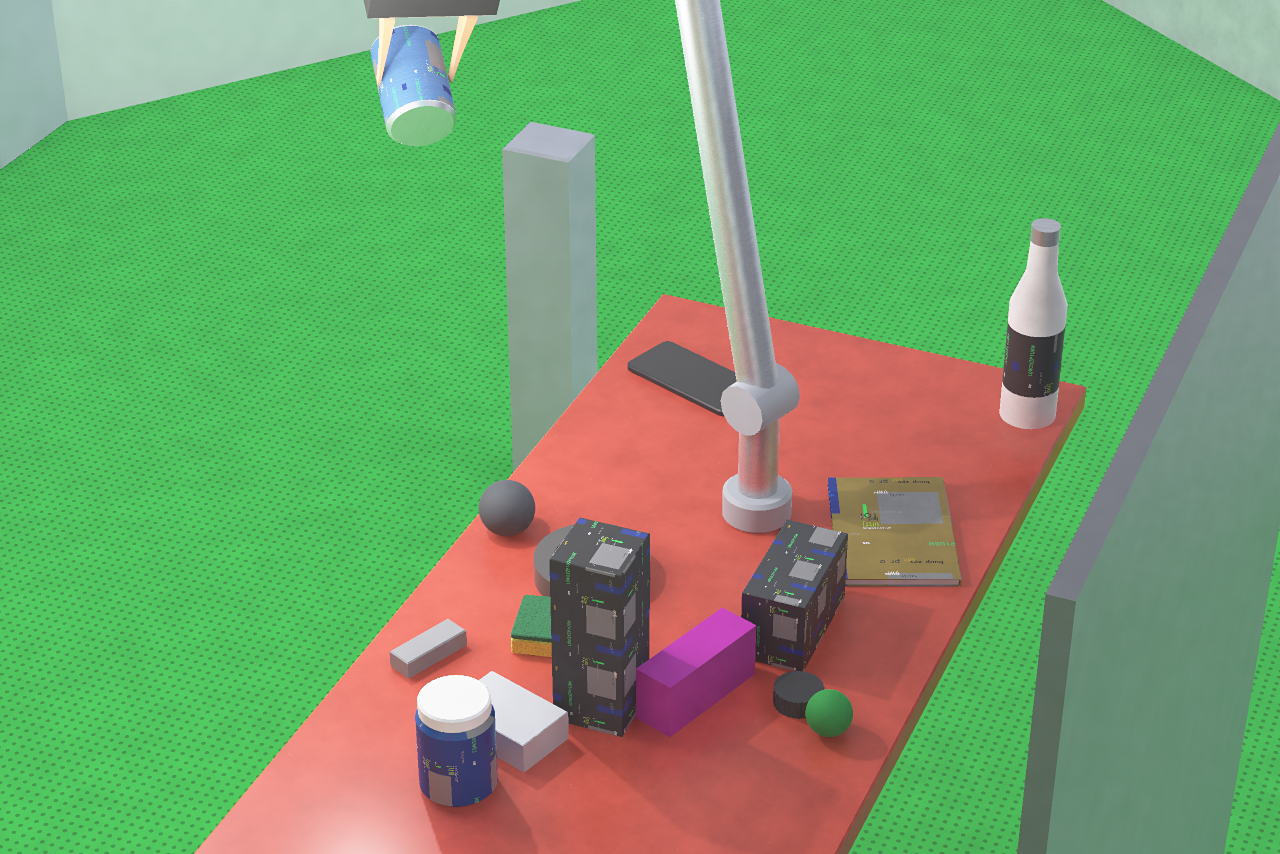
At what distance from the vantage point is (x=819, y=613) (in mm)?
2382

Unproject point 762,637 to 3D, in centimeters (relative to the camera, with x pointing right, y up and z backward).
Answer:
(11.4, -19.6, -236.5)

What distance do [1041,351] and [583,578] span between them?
682 mm

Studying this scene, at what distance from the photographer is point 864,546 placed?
252.0cm

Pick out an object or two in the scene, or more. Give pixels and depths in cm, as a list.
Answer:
- bottle (1035, 335): 264.8 cm
- block (695, 671): 228.5 cm

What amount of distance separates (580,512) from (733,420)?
0.651ft

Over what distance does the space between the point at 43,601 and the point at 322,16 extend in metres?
1.932

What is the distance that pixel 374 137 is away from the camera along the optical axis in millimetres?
5176

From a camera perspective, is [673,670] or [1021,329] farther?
[1021,329]

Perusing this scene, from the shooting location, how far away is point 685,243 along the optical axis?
4809 millimetres

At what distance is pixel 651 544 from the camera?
8.331 feet

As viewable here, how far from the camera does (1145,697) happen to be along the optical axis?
6.715 feet

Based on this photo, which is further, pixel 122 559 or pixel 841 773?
pixel 122 559

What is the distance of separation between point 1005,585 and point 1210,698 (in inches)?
55.18

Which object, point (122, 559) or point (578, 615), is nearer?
point (578, 615)

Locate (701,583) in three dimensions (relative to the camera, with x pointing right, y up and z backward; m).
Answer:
(0.060, -0.153, -2.485)

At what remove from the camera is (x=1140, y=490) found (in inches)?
69.76

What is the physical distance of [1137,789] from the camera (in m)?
2.132
